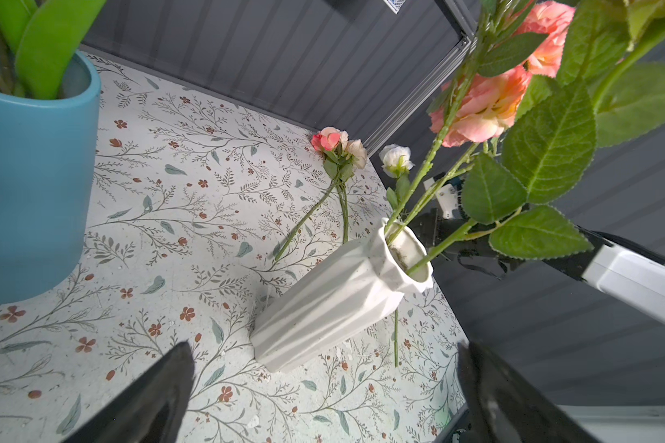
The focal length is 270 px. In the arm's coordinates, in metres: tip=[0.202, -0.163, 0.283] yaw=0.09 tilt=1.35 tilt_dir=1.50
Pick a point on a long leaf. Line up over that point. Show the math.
Long leaf: at (63, 19)
Spot straight below the gripper: below the image
Offset right in the image ≈ -0.154 m
Offset up in the image ≈ 0.134 m
Image right, in the arm's axes = (cos(yaw), sin(yaw)) = (cos(0.09), sin(0.09)) = (0.996, 0.090)
Image up, in the arm's axes = (-sin(yaw), cos(yaw)) = (-0.090, 0.996)
Move = offset right · image right + offset up · image up = -0.154 · (0.996, 0.090) + 0.134 · (-0.090, 0.996) = (-0.165, 0.120) m
Goal = tip + move = (0.202, -0.163) + (-0.165, 0.120) = (0.037, -0.043) m
Length of the move = √((-0.165)² + 0.120²) = 0.204 m
Lined up to begin with (within 0.02 m)? 0.204 ≥ 0.02, so no
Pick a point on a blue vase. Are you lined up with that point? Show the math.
Blue vase: at (14, 145)
Spot straight below the gripper: below the image
Offset right in the image ≈ -0.149 m
Offset up in the image ≈ 0.095 m
Image right, in the arm's axes = (cos(yaw), sin(yaw)) = (cos(0.09), sin(0.09)) = (0.996, 0.090)
Image up, in the arm's axes = (-sin(yaw), cos(yaw)) = (-0.090, 0.996)
Move = offset right · image right + offset up · image up = -0.149 · (0.996, 0.090) + 0.095 · (-0.090, 0.996) = (-0.157, 0.081) m
Goal = tip + move = (0.202, -0.163) + (-0.157, 0.081) = (0.045, -0.082) m
Length of the move = √((-0.157)² + 0.081²) = 0.177 m
Lined up (within 0.02 m)? 0.177 ≥ 0.02, so no
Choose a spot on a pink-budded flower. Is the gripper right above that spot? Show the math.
Pink-budded flower: at (488, 110)
Spot straight below the gripper: below the image
Offset right in the image ≈ 0.090 m
Offset up in the image ≈ 0.156 m
Image right, in the arm's axes = (cos(yaw), sin(yaw)) = (cos(0.09), sin(0.09)) = (0.996, 0.090)
Image up, in the arm's axes = (-sin(yaw), cos(yaw)) = (-0.090, 0.996)
Move = offset right · image right + offset up · image up = 0.090 · (0.996, 0.090) + 0.156 · (-0.090, 0.996) = (0.076, 0.163) m
Goal = tip + move = (0.202, -0.163) + (0.076, 0.163) = (0.278, 0.000) m
Length of the move = √(0.076² + 0.163²) = 0.180 m
Lined up (within 0.02 m)? 0.180 ≥ 0.02, so no
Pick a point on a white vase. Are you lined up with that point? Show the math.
White vase: at (353, 289)
Spot straight below the gripper: below the image
Offset right in the image ≈ 0.094 m
Offset up in the image ≈ 0.100 m
Image right, in the arm's axes = (cos(yaw), sin(yaw)) = (cos(0.09), sin(0.09)) = (0.996, 0.090)
Image up, in the arm's axes = (-sin(yaw), cos(yaw)) = (-0.090, 0.996)
Move = offset right · image right + offset up · image up = 0.094 · (0.996, 0.090) + 0.100 · (-0.090, 0.996) = (0.085, 0.108) m
Goal = tip + move = (0.202, -0.163) + (0.085, 0.108) = (0.287, -0.055) m
Length of the move = √(0.085² + 0.108²) = 0.137 m
Lined up (within 0.02 m)? 0.137 ≥ 0.02, so no
